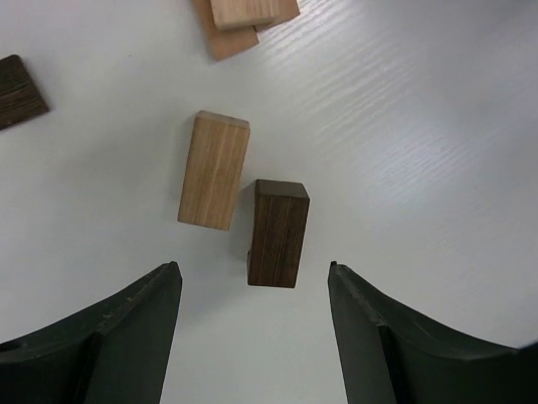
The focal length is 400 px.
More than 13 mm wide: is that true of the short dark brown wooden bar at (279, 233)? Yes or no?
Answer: yes
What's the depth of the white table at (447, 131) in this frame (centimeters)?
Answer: It's 24.2 cm away.
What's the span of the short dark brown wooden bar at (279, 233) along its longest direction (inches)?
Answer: Somewhere around 2.5 in.
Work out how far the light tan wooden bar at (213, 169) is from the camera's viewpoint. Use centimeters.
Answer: 21.2 cm, roughly.
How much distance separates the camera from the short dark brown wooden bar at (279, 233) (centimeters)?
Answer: It's roughly 22.9 cm from the lens.
